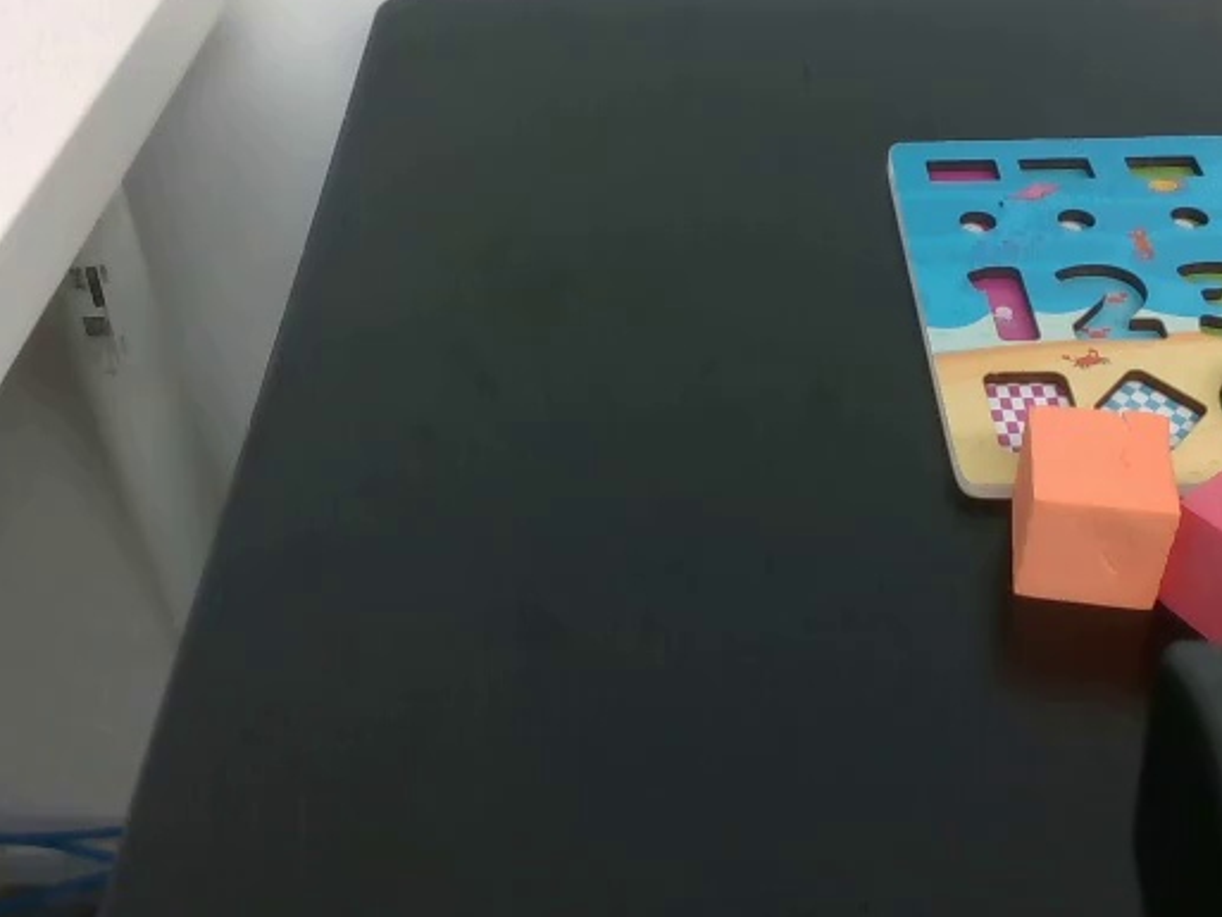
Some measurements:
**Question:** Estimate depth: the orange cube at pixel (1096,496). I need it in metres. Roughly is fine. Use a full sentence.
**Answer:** From where the picture was taken, the orange cube at pixel (1096,496) is about 0.29 metres away.

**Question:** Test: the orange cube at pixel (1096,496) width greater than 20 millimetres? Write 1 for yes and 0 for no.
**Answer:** 1

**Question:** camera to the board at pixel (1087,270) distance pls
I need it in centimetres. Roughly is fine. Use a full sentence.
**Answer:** Relative to the camera, the board at pixel (1087,270) sits at a depth of 39 centimetres.

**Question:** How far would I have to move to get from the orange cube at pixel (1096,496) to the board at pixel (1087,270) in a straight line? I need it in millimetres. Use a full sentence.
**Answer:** The distance of the orange cube at pixel (1096,496) from the board at pixel (1087,270) is about 115 millimetres.

